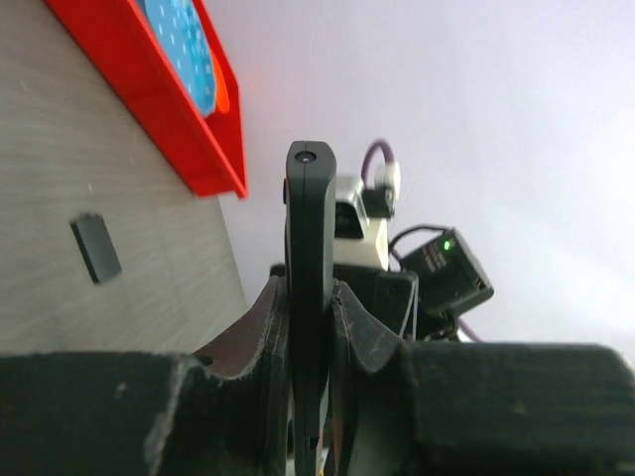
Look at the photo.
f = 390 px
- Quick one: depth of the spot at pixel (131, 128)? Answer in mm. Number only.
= 447
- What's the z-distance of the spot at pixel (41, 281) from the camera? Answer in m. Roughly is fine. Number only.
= 0.27
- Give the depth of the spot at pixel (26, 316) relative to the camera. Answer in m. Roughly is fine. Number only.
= 0.25
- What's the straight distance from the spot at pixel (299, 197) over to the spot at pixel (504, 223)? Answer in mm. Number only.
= 755
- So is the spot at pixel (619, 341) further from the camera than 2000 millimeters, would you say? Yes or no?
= no
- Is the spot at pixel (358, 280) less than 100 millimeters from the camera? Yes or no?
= no
